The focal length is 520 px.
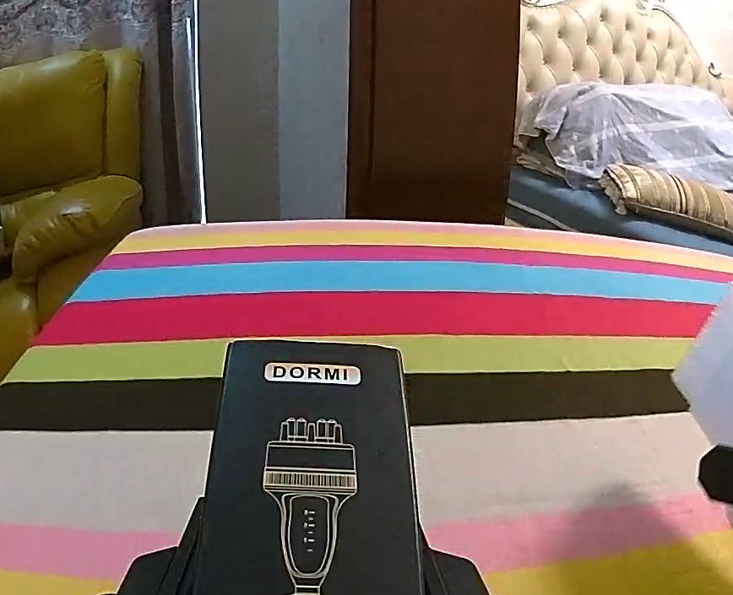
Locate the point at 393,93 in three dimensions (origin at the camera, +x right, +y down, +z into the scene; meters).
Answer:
(0.047, -0.310, 0.744)

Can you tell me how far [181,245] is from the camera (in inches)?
18.20

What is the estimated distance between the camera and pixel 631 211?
1.35 m

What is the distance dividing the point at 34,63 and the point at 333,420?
5.494 ft

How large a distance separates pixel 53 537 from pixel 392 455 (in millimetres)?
147

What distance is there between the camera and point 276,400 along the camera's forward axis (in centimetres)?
10.0

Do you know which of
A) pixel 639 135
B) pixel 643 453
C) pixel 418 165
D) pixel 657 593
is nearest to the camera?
pixel 657 593

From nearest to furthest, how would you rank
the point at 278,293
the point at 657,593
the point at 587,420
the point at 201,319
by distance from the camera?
the point at 657,593
the point at 587,420
the point at 201,319
the point at 278,293

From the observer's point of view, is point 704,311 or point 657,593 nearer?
point 657,593

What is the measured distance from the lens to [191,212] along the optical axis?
1682mm

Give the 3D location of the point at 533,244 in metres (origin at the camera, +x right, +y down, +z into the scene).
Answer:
(0.170, -0.058, 0.512)

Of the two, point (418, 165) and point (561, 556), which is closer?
point (561, 556)

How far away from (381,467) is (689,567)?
15.9cm

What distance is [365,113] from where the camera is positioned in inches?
29.79

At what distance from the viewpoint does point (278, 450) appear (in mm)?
92

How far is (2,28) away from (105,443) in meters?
1.85

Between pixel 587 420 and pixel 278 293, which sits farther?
pixel 278 293

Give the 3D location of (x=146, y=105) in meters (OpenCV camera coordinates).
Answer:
(-0.680, -0.648, 1.495)

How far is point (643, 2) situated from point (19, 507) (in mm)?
2795

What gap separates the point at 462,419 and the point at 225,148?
1.43 m

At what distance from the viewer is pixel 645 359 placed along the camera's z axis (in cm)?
30.9

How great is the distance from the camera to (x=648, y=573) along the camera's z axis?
0.511 feet

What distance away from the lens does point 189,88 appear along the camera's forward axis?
1.51m
